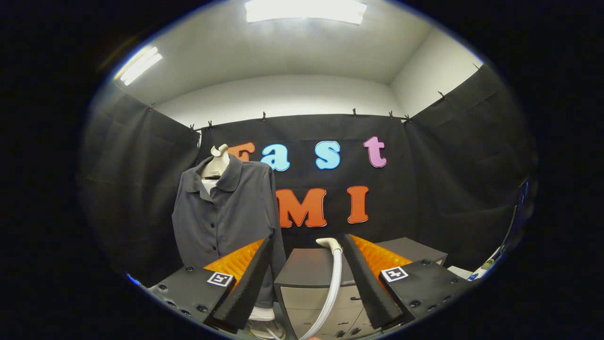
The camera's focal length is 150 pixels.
further back: the spot at (404, 109) or the spot at (397, 129) = spot at (404, 109)
the spot at (228, 203) z-depth (meters) = 0.5
foreground pick, the spot at (343, 89) vs the spot at (310, 269) = spot at (310, 269)
camera-nearest of the spot at (198, 89) and the spot at (260, 183) = spot at (260, 183)
est. distance the spot at (228, 203) to the spot at (404, 109) (meters) = 2.6
